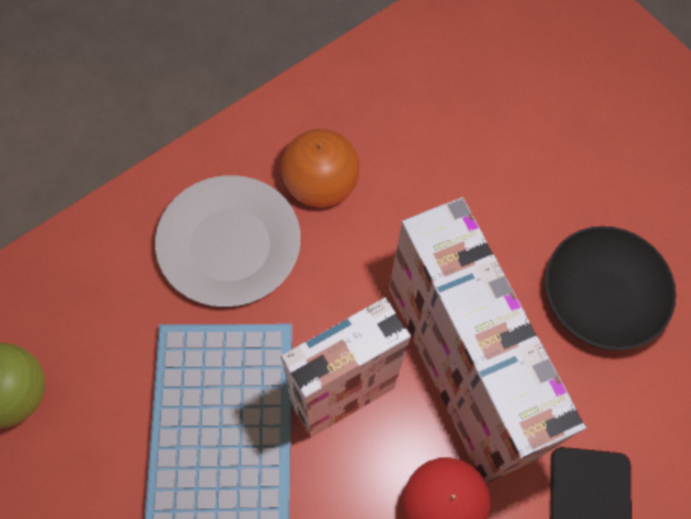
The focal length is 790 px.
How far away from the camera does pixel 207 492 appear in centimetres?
71.5

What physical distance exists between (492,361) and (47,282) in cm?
46.4

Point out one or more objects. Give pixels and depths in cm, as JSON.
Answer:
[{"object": "box", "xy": [479, 343], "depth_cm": 62.2}, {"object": "keyboard", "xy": [218, 497], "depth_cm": 71.6}]

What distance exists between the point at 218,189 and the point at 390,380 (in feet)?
0.921

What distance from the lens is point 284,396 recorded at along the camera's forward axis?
2.474 ft

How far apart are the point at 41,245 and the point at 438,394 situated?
434 mm

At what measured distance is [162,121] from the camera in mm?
1677

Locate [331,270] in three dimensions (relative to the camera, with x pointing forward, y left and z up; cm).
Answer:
(82.1, 1.5, -1.2)

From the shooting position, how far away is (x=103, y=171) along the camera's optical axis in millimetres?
1628

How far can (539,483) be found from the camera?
2.420ft

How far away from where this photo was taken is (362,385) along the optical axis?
674mm

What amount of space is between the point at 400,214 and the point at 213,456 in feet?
1.040

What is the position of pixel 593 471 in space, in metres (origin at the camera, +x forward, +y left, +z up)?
(0.735, -0.238, -0.203)

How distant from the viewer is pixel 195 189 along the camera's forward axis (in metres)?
0.836

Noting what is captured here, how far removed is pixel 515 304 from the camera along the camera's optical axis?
63.5 cm
